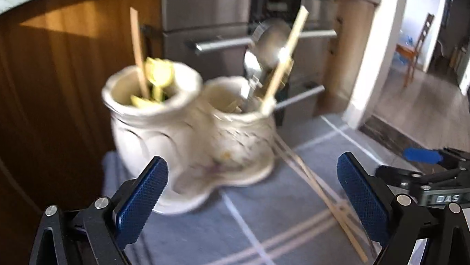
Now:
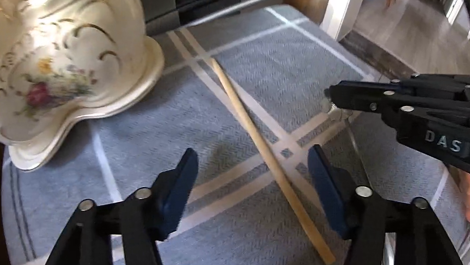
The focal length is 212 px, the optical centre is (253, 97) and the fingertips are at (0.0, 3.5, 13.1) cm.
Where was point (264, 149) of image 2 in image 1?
[331, 206]
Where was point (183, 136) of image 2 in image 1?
[286, 200]
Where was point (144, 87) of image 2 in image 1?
[267, 170]
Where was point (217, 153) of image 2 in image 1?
[306, 208]
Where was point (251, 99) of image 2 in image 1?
[321, 180]
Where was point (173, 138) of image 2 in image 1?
[280, 200]
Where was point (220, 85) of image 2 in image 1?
[303, 171]
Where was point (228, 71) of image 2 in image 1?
[306, 163]
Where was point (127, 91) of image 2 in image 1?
[257, 172]
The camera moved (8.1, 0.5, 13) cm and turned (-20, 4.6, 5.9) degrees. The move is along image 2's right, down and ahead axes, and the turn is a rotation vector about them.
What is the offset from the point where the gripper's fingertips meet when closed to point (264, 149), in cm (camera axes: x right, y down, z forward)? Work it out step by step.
Match in image 1: (331, 206)
Lens distortion: too large to triangulate
Depth by eye ≈ 14.4 cm
Right of the camera = (x - centre x) · depth / focal length = (264 - 253) · 14.4 / 212 = 0.7 cm
Down from the camera = (y - centre y) · depth / focal length = (149 - 97) · 14.4 / 212 = 3.5 cm
Offset = (right, down, depth) - fingertips = (0.7, 3.5, 14.4) - (0.0, 3.5, 13.1) = (0.7, 0.0, 1.3) cm
If I closed now, would that point be between the fingertips? maybe
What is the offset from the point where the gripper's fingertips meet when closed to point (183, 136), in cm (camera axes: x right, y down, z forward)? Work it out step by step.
Match in image 1: (286, 200)
Lens distortion: too large to triangulate
Depth by eye ≈ 14.6 cm
Right of the camera ≈ -5.0 cm
Down from the camera ≈ 2.8 cm
Offset = (right, down, depth) - fingertips = (-5.0, 2.8, 14.6) - (0.0, 3.5, 13.1) = (-5.0, -0.7, 1.5) cm
If I closed now, would that point be between the fingertips? no
